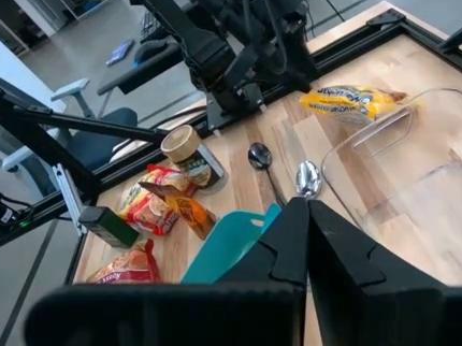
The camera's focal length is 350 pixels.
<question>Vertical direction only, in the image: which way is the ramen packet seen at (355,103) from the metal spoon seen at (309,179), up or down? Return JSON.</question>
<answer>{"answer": "up"}</answer>
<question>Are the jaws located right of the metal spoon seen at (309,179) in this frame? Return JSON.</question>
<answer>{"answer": false}</answer>
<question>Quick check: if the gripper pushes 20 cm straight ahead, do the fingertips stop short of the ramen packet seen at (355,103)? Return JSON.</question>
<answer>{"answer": true}</answer>
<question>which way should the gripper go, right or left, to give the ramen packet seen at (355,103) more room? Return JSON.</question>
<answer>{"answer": "left"}</answer>
